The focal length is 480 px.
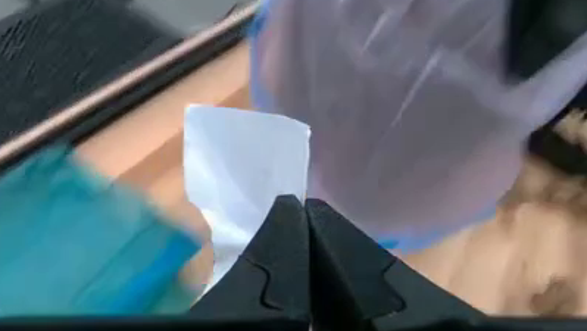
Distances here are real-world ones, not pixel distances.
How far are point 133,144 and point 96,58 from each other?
1.338 ft

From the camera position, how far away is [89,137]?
1.517 feet

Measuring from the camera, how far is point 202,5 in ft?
6.656

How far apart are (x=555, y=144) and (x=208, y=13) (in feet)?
5.355

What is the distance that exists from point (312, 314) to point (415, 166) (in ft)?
0.851

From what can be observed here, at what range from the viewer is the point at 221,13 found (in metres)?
2.024

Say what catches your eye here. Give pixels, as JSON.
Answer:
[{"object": "white scrap", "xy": [237, 172]}]

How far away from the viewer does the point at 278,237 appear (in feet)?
0.278

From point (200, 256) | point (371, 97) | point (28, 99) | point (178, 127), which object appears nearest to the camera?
point (371, 97)

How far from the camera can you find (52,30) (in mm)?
813

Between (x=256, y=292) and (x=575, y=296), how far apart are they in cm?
57.6

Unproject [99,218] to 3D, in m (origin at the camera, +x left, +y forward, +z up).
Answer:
(0.159, 0.382, -0.043)

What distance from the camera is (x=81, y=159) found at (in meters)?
0.443

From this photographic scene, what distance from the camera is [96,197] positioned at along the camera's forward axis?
1.307 ft

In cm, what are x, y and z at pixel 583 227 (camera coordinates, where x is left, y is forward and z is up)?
(-36.4, 62.5, -7.7)

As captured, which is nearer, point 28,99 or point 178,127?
point 178,127

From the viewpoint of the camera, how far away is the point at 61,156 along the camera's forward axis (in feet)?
1.352

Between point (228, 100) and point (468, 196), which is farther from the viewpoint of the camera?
point (228, 100)
